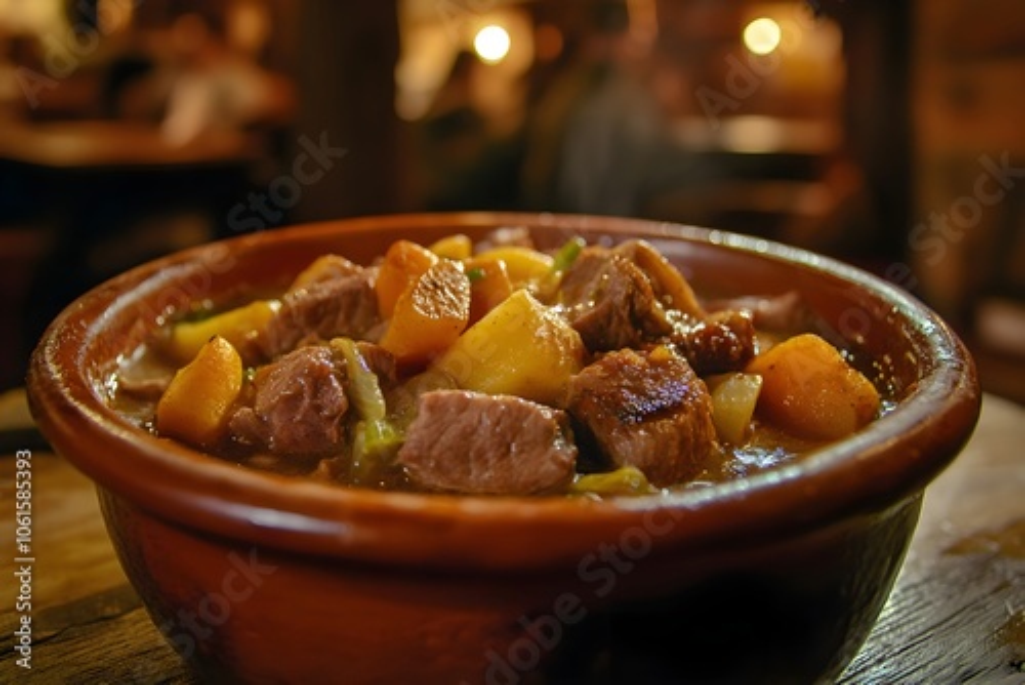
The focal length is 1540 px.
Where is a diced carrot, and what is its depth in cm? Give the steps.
Location: (812, 390)
Edges: (751, 361), (874, 417)
Apparent size = √((874 - 751)² + (417 - 361)²) = 135 px
True size ≈ 3.0 cm
Distance from the camera = focal length · true size / apparent size = 1540 · 3.0 / 135 = 34.2 cm
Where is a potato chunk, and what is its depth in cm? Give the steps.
Location: (517, 353)
Edges: (435, 361), (583, 349)
Apparent size = √((583 - 435)² + (361 - 349)²) = 148 px
True size ≈ 3.2 cm
Distance from the camera = focal length · true size / apparent size = 1540 · 3.2 / 148 = 33.3 cm
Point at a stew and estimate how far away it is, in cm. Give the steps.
Location: (501, 376)
Edges: (119, 370), (876, 382)
Apparent size = √((876 - 119)² + (382 - 370)²) = 757 px
True size ≈ 16.6 cm
Distance from the camera = focal length · true size / apparent size = 1540 · 16.6 / 757 = 33.8 cm
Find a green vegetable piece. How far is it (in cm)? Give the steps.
Location: (613, 482)
Edges: (570, 487), (657, 489)
Apparent size = √((657 - 570)² + (489 - 487)²) = 87 px
True size ≈ 1.7 cm
Distance from the camera = focal length · true size / apparent size = 1540 · 1.7 / 87 = 30.1 cm
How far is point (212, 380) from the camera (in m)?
0.339
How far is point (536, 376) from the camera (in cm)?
33.4
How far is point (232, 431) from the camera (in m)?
0.335
